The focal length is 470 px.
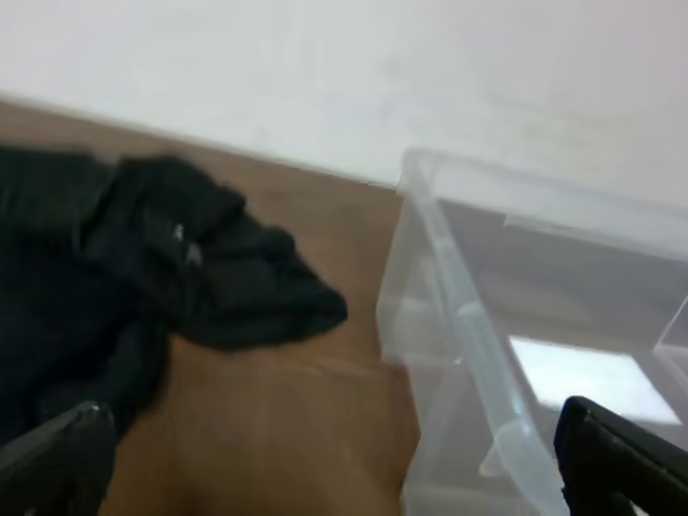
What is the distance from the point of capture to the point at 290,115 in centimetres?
58.2

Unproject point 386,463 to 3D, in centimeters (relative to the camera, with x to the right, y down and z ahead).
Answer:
(2.5, 12.3, 27.8)

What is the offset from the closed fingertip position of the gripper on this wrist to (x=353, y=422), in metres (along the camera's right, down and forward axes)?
(0.010, 0.071, 0.201)

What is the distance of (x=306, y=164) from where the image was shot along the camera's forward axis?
0.615 metres

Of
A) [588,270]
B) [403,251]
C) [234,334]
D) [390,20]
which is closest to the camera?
[234,334]

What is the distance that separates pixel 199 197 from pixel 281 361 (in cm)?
13.4

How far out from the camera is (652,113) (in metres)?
0.590

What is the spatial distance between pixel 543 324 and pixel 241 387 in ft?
0.923

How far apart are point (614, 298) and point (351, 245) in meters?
0.244

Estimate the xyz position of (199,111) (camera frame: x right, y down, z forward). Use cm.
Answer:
(-18.1, -18.4, 57.6)

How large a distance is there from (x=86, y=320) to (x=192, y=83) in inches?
15.80

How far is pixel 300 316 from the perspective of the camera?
1.107ft

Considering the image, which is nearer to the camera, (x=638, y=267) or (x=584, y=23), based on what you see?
(x=638, y=267)

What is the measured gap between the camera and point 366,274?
43.9 centimetres

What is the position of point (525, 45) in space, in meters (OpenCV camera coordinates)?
(0.209, -0.247, 0.545)

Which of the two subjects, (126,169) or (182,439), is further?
(126,169)

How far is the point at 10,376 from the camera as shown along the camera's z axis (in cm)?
20.8

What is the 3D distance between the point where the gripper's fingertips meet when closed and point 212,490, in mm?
178

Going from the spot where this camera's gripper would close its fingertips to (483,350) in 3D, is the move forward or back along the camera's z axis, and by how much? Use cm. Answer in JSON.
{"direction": "forward", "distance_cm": 8.0}

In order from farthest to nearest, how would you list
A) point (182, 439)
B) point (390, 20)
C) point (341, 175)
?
point (341, 175)
point (390, 20)
point (182, 439)

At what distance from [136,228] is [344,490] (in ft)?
0.644

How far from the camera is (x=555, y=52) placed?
550 millimetres

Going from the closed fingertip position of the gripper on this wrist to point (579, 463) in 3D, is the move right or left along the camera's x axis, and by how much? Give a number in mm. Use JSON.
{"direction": "right", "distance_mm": 49}

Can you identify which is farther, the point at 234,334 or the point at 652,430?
the point at 652,430

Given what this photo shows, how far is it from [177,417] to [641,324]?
411mm

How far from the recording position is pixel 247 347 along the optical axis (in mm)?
325

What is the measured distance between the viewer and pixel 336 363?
1.101ft
